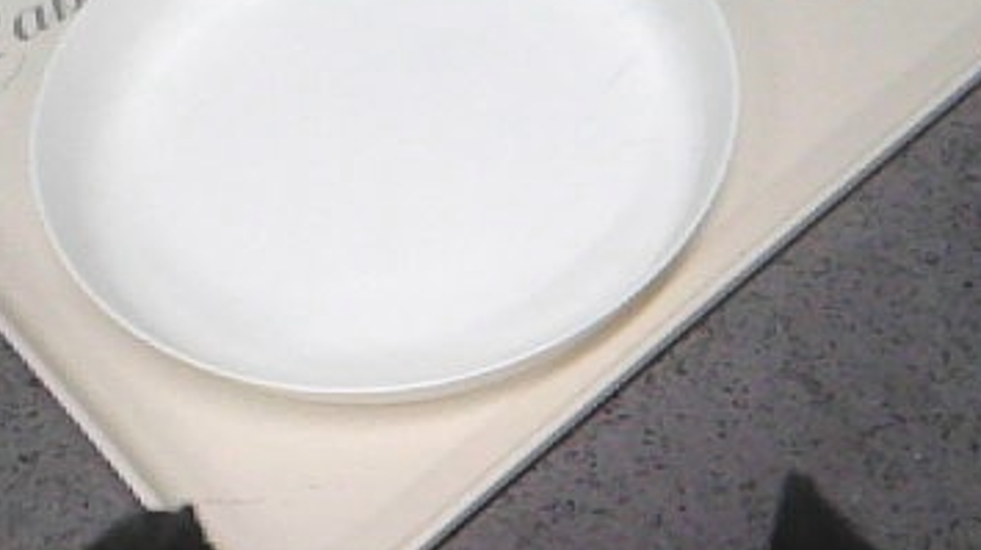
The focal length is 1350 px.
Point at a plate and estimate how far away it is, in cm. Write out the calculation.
Pixel: (396, 117)
Edges: (34, 128), (733, 128)
Apparent size = 733 - 34 = 699 px
True size ~ 18.1 cm
Depth = focal length * true size / apparent size = 1350 * 18.1 / 699 = 35.0 cm
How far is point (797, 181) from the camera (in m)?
0.351
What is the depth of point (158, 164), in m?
0.367
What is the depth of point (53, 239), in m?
0.332
